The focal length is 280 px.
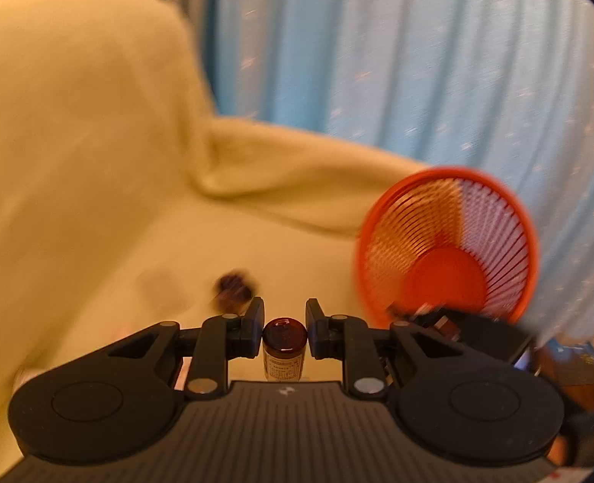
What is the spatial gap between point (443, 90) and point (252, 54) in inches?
16.25

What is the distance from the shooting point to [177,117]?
420 millimetres

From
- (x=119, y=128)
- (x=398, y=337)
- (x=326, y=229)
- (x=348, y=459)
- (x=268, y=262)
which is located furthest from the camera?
(x=326, y=229)

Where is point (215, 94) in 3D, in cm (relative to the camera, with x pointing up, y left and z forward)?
(33.7, 18.4, 56.6)

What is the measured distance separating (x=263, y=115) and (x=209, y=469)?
654mm

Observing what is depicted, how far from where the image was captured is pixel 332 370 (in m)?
0.32

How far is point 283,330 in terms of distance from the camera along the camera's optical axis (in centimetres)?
11.0

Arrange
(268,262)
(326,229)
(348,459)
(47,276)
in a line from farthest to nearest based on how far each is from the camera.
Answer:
(326,229), (268,262), (47,276), (348,459)

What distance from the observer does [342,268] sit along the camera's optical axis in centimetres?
46.6

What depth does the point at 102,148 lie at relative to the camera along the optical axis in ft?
0.93

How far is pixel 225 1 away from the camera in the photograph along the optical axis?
0.41m

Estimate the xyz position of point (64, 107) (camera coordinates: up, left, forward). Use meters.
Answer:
(0.143, 0.249, 0.199)

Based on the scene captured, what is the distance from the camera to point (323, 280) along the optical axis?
0.44 meters

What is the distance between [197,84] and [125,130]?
179 millimetres

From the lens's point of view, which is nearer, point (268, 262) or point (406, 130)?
point (268, 262)

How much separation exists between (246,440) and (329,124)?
1.876ft

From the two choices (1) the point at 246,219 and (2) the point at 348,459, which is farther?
(1) the point at 246,219

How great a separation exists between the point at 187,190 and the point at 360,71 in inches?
16.38

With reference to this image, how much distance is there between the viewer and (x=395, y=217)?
0.34m

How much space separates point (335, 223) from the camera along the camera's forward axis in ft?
1.71

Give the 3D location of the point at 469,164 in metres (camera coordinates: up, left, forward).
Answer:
(0.173, -0.399, 0.543)

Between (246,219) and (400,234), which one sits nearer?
(400,234)

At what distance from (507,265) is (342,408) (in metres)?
0.35
